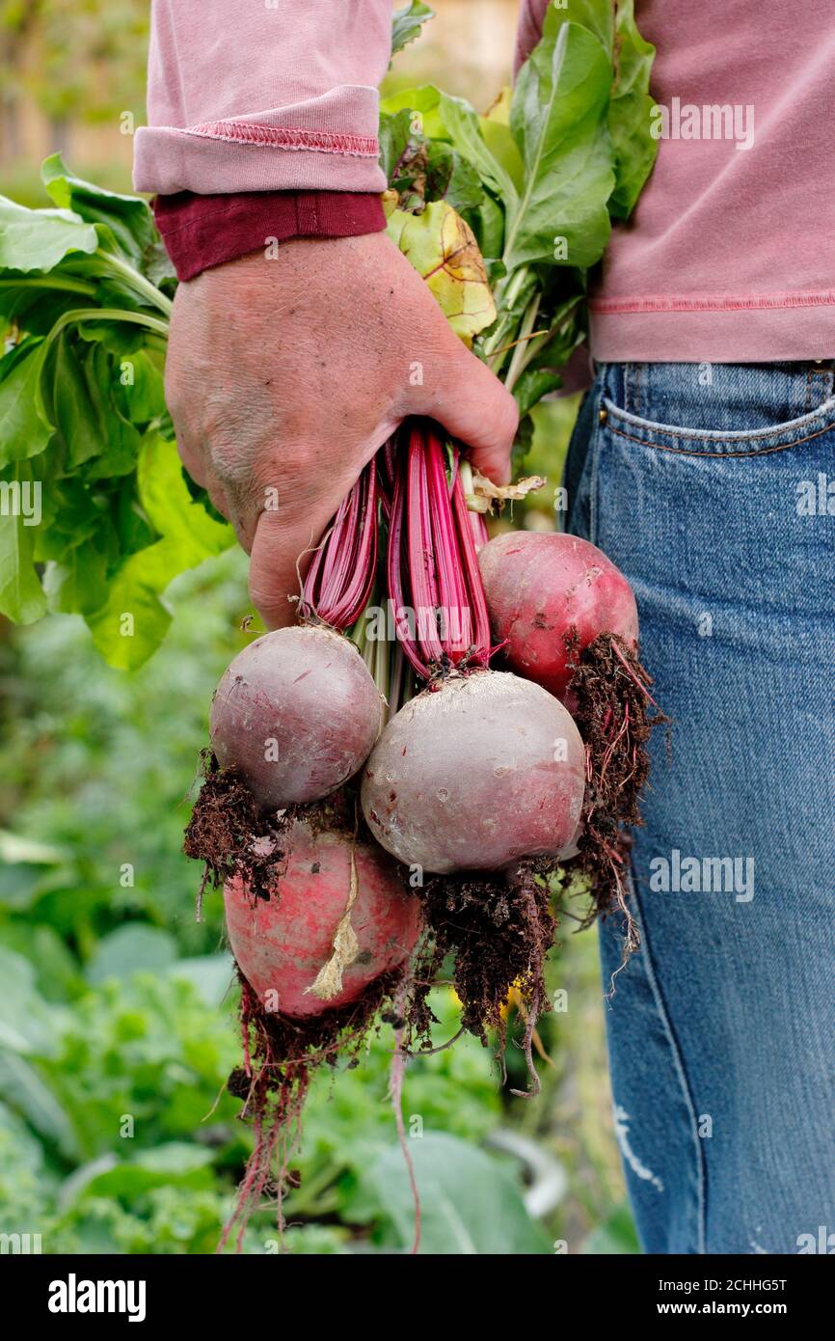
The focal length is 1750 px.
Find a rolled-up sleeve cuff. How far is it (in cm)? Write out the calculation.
Position in the image: (256, 223)
Edge pixels: (160, 231), (382, 209)
Span in pixels = sqrt((382 - 160)^2 + (231 - 209)^2) = 223 px
True span ≈ 8.5 cm
Distance = focal length * true span / span in pixels = 1750 * 8.5 / 223 = 66.7 cm
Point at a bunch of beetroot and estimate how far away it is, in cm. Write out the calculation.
Position in the image: (415, 777)
Edge pixels: (240, 1219), (501, 535)
Span in pixels = sqrt((501 - 240)^2 + (1219 - 535)^2) = 732 px
True span ≈ 29.9 cm
Distance = focal length * true span / span in pixels = 1750 * 29.9 / 732 = 71.5 cm
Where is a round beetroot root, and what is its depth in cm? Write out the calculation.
Position in the image: (474, 776)
Edge pixels: (364, 815), (579, 740)
Span in pixels = sqrt((579 - 364)^2 + (815 - 740)^2) = 228 px
True span ≈ 8.7 cm
Distance = focal length * true span / span in pixels = 1750 * 8.7 / 228 = 66.8 cm
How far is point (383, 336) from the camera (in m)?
0.68
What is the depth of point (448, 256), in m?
0.75
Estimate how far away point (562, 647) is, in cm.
71.8
